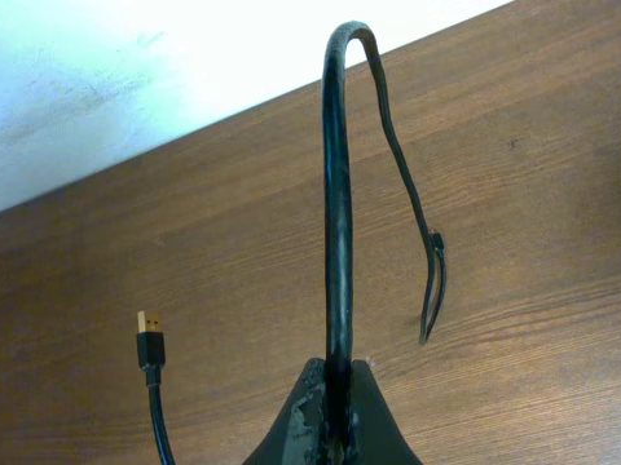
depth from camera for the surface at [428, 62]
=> I'd say 0.566 meters.
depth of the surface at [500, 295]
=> Approximately 0.455 meters.
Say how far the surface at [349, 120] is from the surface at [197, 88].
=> That's roughly 0.216 meters.
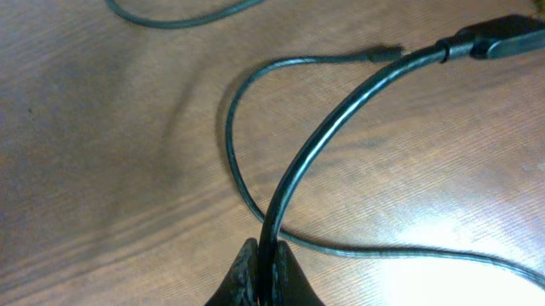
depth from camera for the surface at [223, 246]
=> I'd say 0.201 meters.
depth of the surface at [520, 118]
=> Approximately 0.196 meters.
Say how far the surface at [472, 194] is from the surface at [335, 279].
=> That's roughly 0.114 meters.
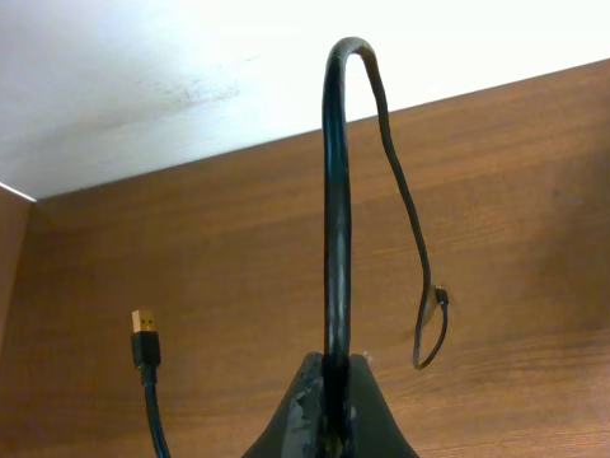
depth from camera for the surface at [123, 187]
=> I'd say 0.778 meters.
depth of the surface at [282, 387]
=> Approximately 0.546 meters.
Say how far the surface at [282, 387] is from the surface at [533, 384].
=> That's roughly 0.308 meters.
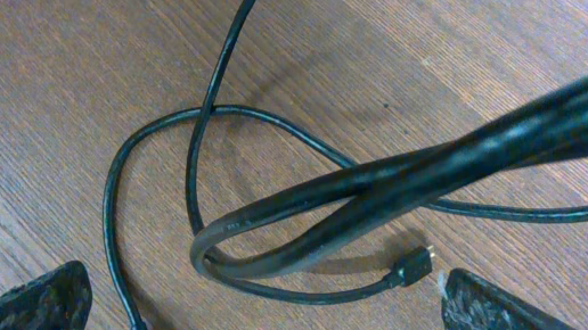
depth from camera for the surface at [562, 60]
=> I'd say 0.268 meters.
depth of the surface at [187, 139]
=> Approximately 0.218 meters.
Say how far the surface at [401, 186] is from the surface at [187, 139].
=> That's roughly 0.171 meters.
